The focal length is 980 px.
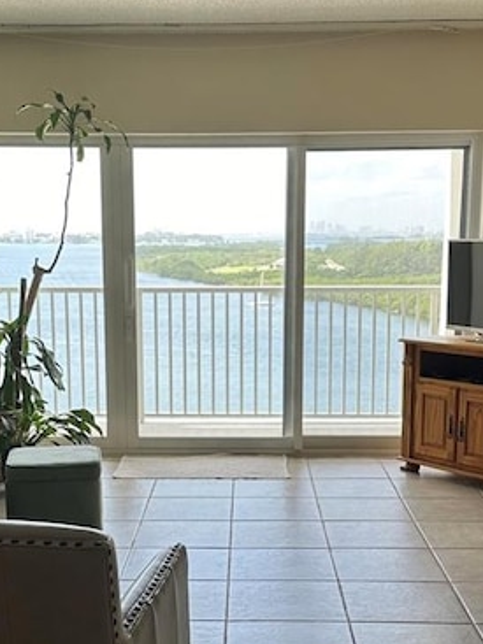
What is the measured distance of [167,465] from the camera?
579 cm

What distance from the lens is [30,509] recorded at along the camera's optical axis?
13.9 ft

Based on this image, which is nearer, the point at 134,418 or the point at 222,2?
the point at 222,2

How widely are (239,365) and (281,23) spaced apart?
2.08 m

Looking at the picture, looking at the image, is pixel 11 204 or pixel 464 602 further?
pixel 11 204

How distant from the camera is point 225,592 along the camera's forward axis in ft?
12.3

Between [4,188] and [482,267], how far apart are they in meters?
2.94

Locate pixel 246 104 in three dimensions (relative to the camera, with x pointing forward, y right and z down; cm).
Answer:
(589, 3, -127)

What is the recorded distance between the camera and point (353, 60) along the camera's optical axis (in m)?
5.85

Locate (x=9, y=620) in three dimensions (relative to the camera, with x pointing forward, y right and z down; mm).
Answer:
(1831, -445, 573)

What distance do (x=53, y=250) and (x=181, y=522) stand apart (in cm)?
223

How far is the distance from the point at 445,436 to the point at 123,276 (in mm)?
2174

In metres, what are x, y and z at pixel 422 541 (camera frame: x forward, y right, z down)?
(4.38, 0.81, 0.99)

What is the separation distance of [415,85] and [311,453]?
2272mm

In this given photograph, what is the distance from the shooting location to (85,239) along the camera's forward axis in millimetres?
6133

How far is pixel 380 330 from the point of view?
248 inches

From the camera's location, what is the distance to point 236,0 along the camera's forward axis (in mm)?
5049

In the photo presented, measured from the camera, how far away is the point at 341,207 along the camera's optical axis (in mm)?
6121

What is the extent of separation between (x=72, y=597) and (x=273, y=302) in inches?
177

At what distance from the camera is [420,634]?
335cm

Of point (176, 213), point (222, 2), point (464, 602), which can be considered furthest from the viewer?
point (176, 213)

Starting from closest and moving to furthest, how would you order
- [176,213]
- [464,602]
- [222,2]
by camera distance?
[464,602] < [222,2] < [176,213]
